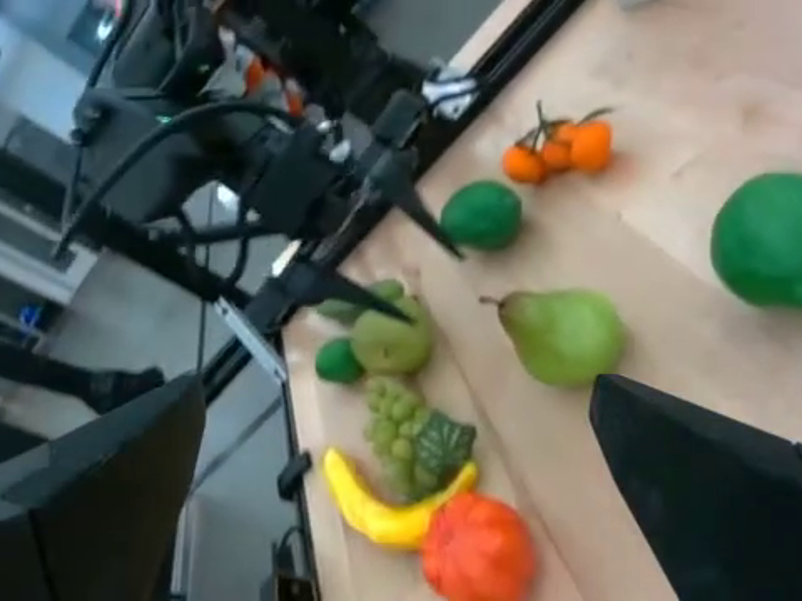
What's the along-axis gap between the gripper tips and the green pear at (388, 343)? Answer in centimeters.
About 37.8 centimeters along the axis.
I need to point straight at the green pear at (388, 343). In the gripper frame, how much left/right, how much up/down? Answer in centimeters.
Move 3.1 centimeters to the right and 16.2 centimeters down.
